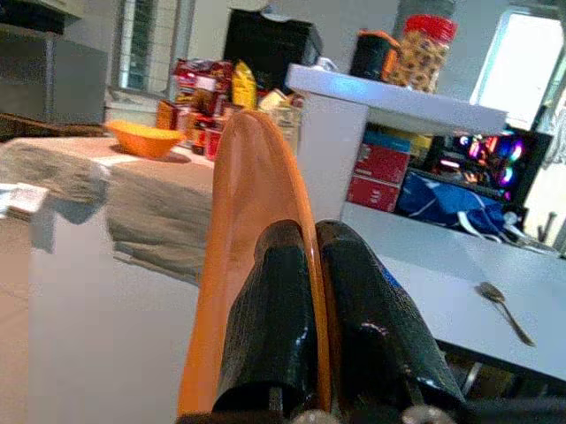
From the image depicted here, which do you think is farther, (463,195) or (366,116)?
(463,195)

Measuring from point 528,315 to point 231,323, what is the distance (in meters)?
0.721

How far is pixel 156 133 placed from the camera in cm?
90.3

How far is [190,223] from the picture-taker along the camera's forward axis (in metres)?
0.660

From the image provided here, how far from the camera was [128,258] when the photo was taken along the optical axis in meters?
0.725

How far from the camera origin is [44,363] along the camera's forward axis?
0.875 meters

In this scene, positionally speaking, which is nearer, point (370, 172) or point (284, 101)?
point (284, 101)

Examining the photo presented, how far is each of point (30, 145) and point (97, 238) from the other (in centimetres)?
22.4

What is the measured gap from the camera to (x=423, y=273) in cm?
70.3

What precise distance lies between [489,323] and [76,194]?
778 mm

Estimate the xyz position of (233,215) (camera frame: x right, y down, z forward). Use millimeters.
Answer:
(-28, 4, 199)

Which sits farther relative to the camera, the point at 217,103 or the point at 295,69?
the point at 217,103

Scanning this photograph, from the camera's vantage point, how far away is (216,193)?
0.212 meters

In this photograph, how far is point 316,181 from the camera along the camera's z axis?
0.586 metres

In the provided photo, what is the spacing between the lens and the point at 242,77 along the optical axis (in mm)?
1029

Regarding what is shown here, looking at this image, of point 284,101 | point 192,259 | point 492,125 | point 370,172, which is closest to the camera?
point 492,125

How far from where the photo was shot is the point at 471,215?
1192 mm

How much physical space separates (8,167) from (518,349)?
0.955m

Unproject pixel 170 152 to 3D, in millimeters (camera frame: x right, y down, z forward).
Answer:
(-303, -150, 951)

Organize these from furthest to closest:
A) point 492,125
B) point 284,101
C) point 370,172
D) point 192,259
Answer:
point 370,172
point 284,101
point 192,259
point 492,125

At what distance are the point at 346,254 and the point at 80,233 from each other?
31.85 inches

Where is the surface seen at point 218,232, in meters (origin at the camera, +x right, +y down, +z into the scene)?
(-0.039, 0.015, 0.215)

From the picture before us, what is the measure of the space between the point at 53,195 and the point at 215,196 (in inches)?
26.21
